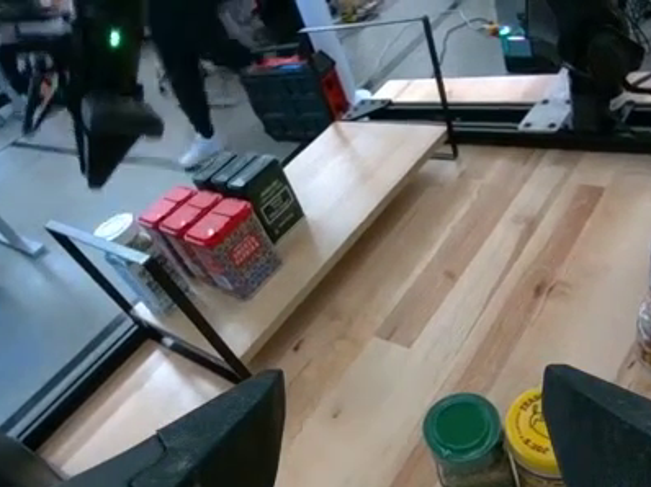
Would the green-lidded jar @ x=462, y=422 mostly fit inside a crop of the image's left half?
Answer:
no
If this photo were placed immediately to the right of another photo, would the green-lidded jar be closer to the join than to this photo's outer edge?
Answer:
no
